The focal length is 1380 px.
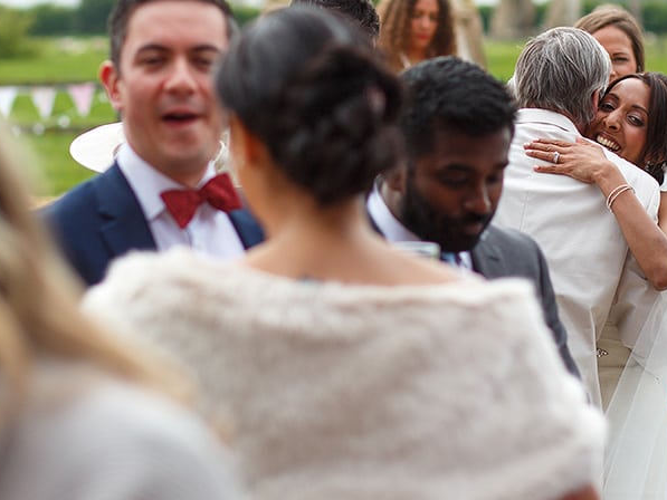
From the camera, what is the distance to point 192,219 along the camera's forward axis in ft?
10.9

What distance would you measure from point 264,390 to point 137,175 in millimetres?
1318

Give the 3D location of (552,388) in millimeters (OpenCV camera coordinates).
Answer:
(341, 217, 2145)

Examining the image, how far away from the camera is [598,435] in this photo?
85.4 inches

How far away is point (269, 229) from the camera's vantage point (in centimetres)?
227

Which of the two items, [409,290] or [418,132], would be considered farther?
[418,132]

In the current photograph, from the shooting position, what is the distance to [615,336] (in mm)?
5061

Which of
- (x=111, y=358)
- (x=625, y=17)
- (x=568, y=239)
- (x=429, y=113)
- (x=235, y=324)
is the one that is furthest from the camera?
(x=625, y=17)

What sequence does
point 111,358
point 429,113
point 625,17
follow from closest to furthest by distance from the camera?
point 111,358 < point 429,113 < point 625,17

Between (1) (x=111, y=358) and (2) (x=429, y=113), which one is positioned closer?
(1) (x=111, y=358)

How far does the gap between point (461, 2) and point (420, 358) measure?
64.7 ft

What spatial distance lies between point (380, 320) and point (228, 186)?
135 centimetres

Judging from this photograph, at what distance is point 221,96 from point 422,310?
0.53 meters

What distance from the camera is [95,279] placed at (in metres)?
3.14

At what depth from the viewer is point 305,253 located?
2.17 meters

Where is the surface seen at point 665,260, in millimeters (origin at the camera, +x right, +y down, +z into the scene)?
(1151, 38, 4730)

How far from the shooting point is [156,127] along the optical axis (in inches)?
129

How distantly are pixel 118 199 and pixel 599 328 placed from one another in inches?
88.1

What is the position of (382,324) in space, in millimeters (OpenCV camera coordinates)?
(73, 110, 2051)

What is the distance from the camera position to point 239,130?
2.28m

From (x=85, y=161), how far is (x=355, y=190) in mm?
2253

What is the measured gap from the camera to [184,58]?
331cm

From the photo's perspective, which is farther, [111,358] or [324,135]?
[324,135]
